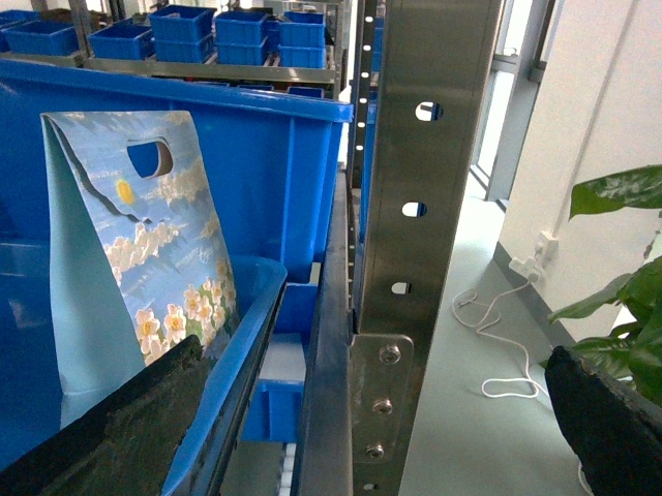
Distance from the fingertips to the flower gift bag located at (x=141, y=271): 134mm.
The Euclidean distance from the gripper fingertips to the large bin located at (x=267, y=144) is 283mm.
